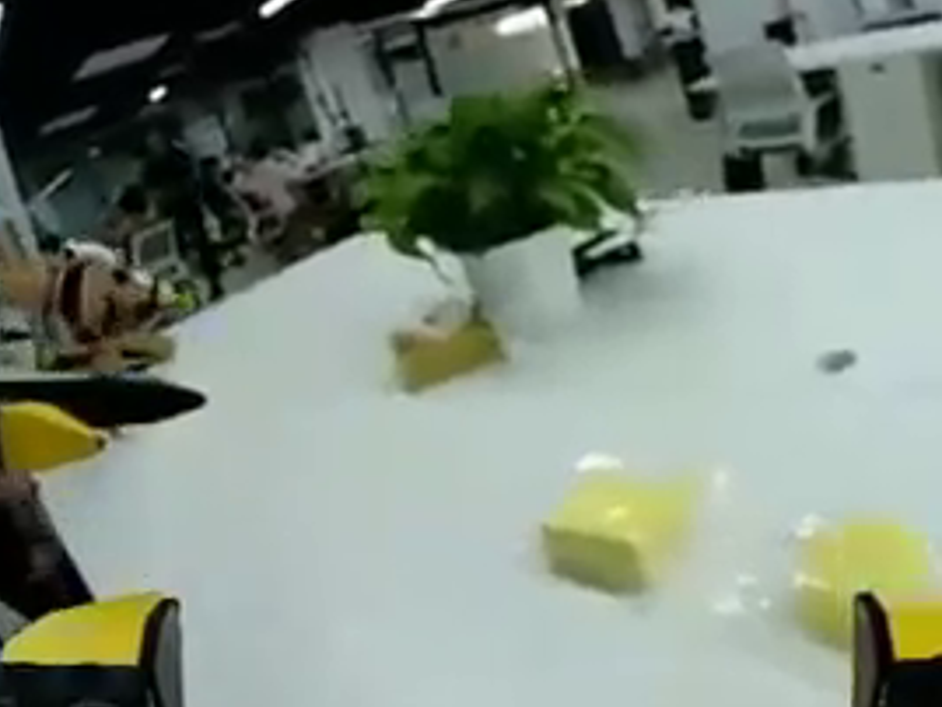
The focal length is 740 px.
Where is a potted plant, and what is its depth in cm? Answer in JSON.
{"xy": [495, 187], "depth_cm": 87.4}
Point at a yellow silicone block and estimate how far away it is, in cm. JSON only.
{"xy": [614, 537], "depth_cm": 46.1}
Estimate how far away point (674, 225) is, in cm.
127.7
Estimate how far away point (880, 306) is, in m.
0.727
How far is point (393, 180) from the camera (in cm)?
95.8
